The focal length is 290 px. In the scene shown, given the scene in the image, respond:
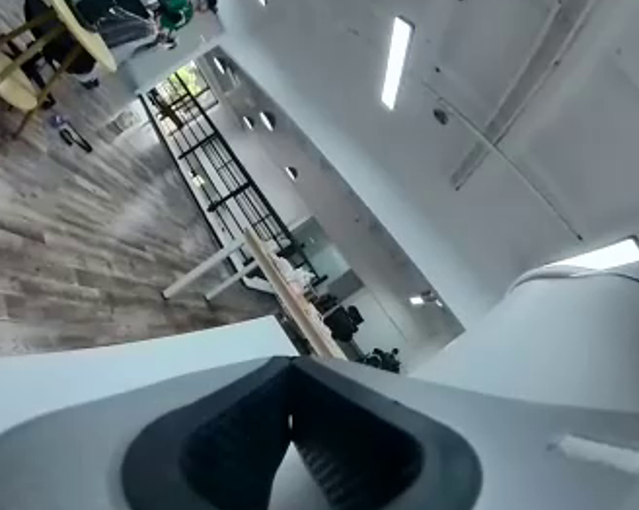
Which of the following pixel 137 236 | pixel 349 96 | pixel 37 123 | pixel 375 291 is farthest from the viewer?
pixel 375 291

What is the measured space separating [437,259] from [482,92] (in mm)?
2241

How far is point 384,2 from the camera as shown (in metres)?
2.843

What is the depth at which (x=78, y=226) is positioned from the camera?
123.9 cm

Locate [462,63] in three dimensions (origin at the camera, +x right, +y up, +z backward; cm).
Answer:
(161.2, 201.4, -265.4)

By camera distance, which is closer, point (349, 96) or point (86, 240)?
point (86, 240)

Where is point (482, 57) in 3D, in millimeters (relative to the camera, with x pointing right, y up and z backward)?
(1693, 1910, -2391)

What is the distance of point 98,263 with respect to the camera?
125.9cm

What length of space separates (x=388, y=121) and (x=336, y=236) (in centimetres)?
231.1

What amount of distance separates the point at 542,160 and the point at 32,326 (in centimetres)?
385.9

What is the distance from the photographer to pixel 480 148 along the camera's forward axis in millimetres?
3132

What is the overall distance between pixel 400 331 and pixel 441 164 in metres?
3.282

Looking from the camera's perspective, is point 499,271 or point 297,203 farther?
point 297,203

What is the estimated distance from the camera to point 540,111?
2159mm

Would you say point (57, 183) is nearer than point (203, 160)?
Yes

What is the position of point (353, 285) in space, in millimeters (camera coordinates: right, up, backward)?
(691, -614, -5985)

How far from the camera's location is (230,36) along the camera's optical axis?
471.1 centimetres

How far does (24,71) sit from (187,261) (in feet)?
6.547

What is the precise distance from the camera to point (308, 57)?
16.451 ft

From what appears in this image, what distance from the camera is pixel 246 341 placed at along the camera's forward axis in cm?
47.5

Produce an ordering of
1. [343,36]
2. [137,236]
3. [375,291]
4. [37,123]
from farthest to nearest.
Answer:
[375,291], [343,36], [137,236], [37,123]

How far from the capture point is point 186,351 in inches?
11.08

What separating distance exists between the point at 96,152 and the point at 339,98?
4180 millimetres
